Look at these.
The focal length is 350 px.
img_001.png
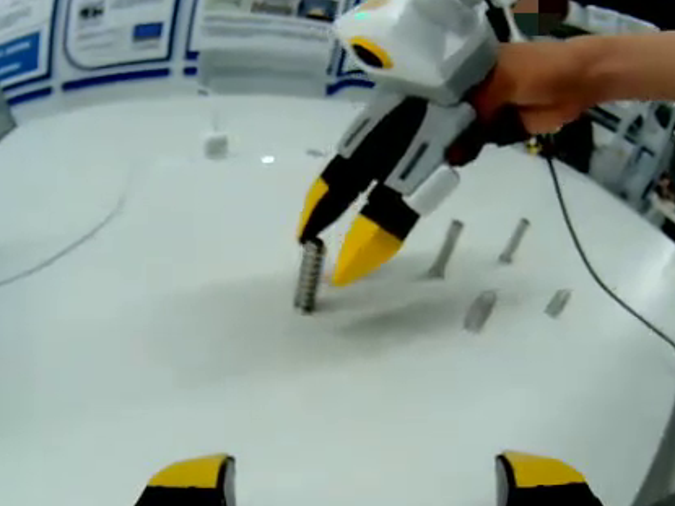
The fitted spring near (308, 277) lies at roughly 22.8 cm from the camera.
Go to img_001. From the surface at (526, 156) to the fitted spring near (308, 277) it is 129.0 cm.
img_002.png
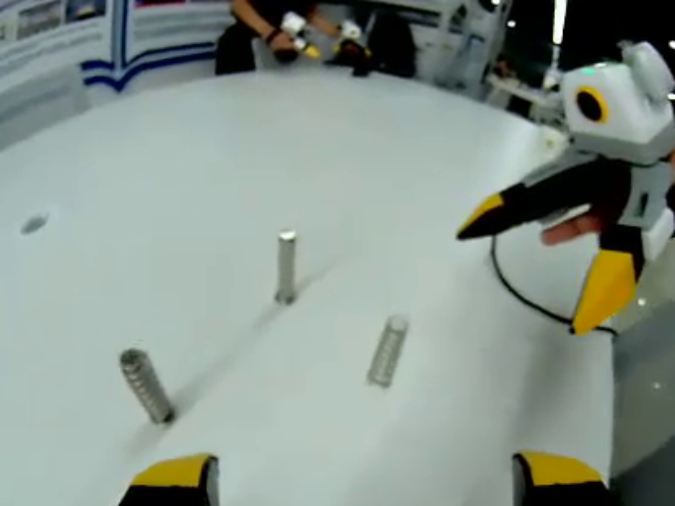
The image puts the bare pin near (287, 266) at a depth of 22.8 cm.
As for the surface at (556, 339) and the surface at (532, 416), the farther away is the surface at (556, 339).
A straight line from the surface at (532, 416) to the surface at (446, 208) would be 27.4 cm long.
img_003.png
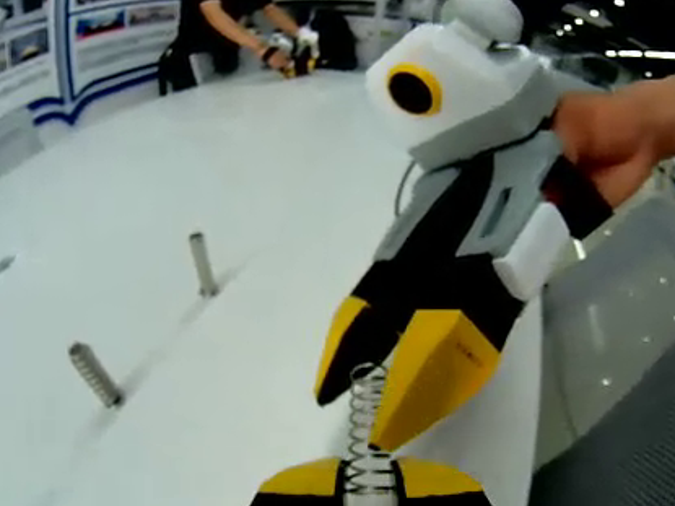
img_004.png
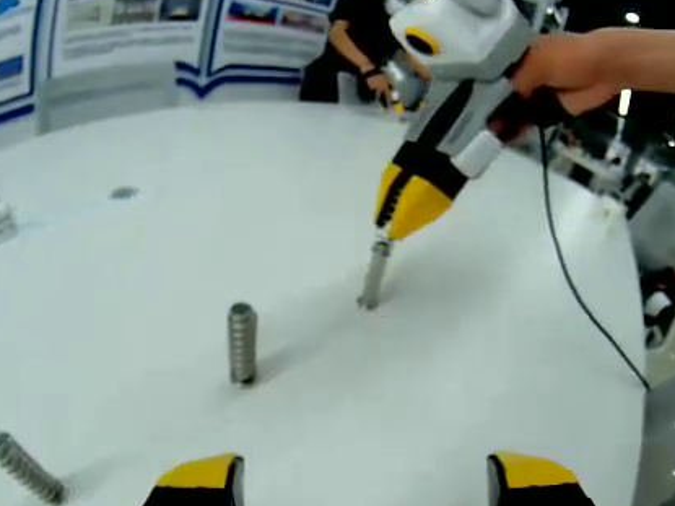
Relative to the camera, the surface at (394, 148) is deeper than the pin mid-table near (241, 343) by 61.8 cm.
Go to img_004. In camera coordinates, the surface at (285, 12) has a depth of 197.8 cm.
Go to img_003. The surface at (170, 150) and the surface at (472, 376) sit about 62.5 cm from each other.
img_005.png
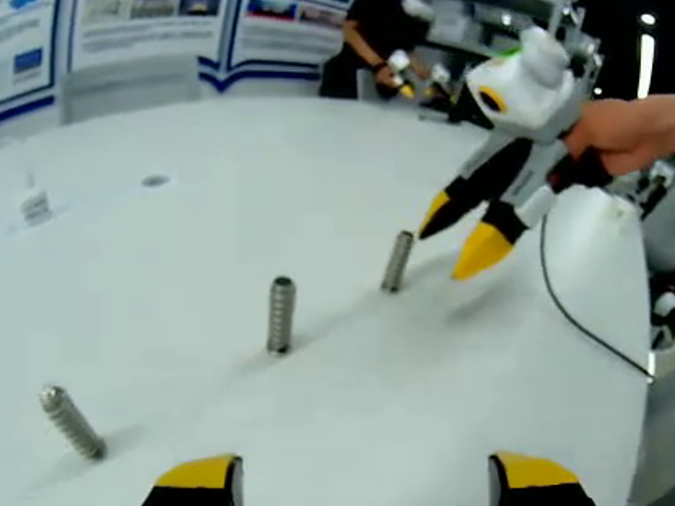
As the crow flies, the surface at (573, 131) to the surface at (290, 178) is 36.2 cm.
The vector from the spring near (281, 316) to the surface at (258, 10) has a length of 233.8 cm.
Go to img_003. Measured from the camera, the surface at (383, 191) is 44.8 cm away.
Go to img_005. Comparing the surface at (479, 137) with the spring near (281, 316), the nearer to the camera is the spring near (281, 316).
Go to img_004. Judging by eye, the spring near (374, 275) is 25.8 cm from the camera.
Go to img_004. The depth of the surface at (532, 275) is 38.9 cm.
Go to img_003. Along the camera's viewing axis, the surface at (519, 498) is 14.6 cm out.
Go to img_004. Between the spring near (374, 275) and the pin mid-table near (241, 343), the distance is 12.0 cm.
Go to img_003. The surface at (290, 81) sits 119.5 cm from the camera.
